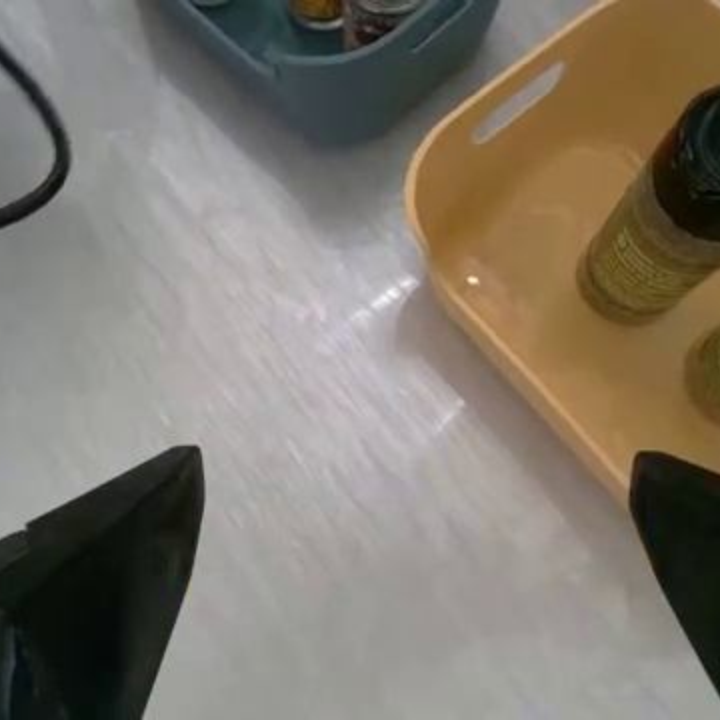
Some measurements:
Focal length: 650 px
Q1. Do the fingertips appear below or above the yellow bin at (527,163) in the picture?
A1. In the picture, the fingertips are below the yellow bin at (527,163).

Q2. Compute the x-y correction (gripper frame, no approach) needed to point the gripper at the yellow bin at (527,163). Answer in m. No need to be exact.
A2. It's 0.06 meters to the right and 0.04 meters up.

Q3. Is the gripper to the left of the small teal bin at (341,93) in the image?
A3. no

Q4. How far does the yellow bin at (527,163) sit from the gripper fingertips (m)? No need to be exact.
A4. 0.21 meters, roughly.

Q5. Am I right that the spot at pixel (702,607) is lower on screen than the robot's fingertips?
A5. Yes.

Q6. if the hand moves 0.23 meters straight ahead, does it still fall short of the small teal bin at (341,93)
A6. no

